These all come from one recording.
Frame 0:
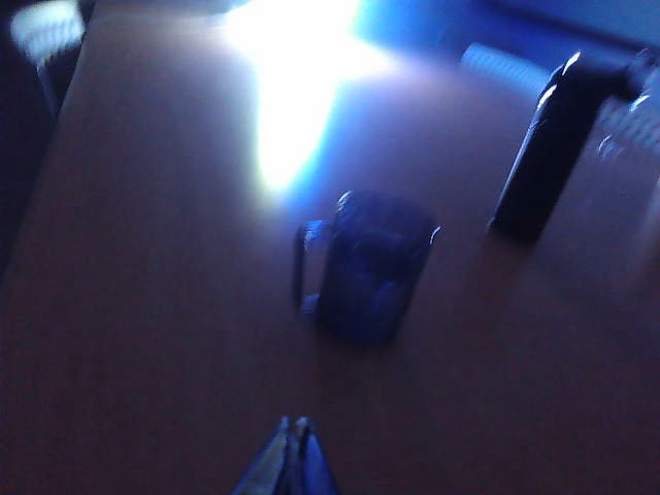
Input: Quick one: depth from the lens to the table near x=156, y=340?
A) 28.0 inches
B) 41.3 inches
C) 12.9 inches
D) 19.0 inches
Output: C
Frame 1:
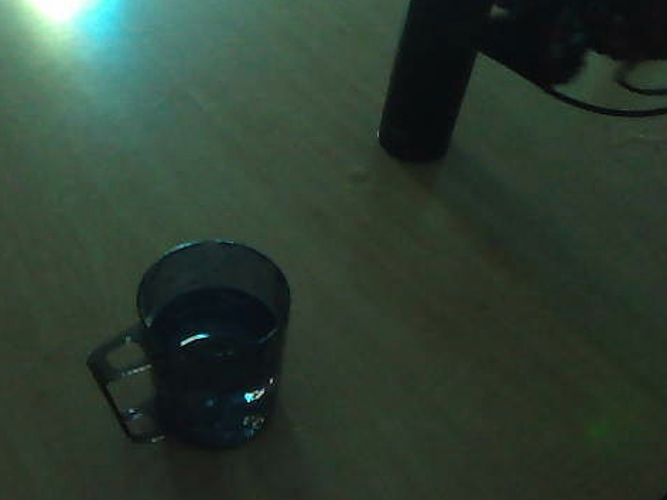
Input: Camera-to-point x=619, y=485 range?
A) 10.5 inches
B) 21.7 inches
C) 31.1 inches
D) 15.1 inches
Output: D
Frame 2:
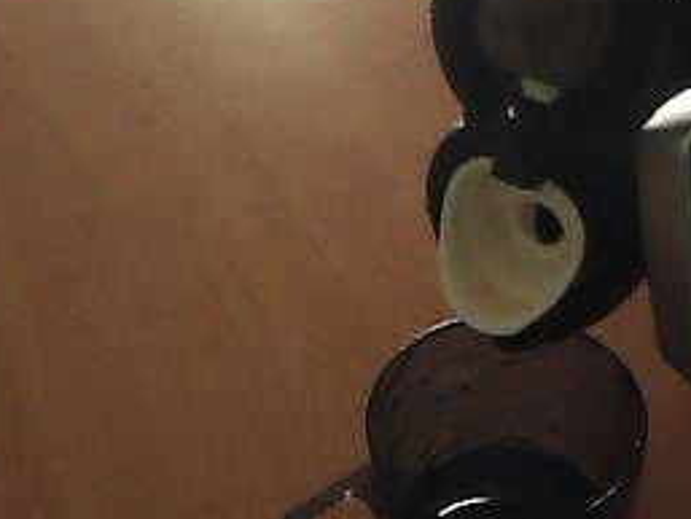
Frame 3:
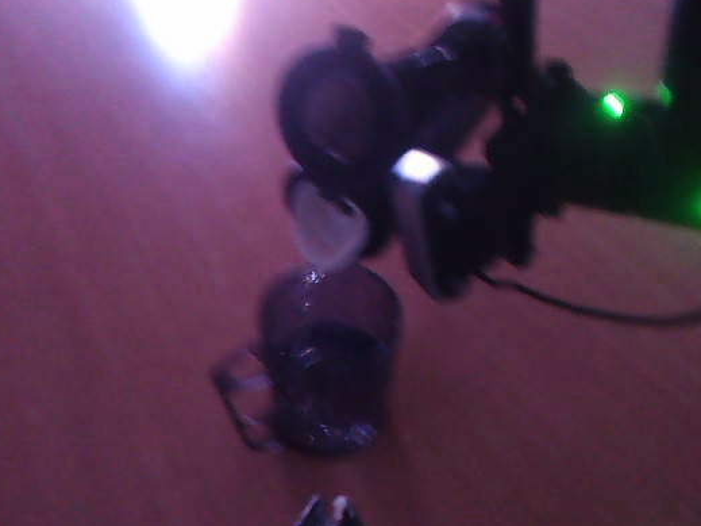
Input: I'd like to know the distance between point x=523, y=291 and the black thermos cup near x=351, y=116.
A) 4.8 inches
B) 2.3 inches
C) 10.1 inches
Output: C
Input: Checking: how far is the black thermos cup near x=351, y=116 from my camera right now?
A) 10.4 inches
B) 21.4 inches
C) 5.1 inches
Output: A
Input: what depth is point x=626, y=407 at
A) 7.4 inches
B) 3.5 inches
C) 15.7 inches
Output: C
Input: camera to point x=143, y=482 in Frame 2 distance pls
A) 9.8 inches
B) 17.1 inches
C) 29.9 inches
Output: B
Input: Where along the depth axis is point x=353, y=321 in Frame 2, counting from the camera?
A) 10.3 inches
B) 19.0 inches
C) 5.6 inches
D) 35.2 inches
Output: B
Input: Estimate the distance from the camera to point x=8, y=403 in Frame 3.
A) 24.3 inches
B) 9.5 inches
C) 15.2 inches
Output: C
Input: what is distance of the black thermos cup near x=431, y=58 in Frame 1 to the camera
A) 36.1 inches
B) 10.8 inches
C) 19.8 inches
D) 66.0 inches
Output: C
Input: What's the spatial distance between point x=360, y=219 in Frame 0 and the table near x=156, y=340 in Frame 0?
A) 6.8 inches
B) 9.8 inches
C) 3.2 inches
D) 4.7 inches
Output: A
